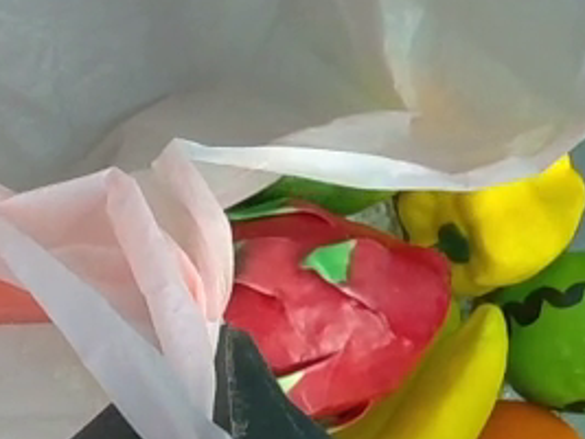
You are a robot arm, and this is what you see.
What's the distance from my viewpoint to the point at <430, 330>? 13.9 in
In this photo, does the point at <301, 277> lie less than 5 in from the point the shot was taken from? no
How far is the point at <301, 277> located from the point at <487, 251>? 4.5 in
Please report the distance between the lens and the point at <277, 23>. 15.7 in
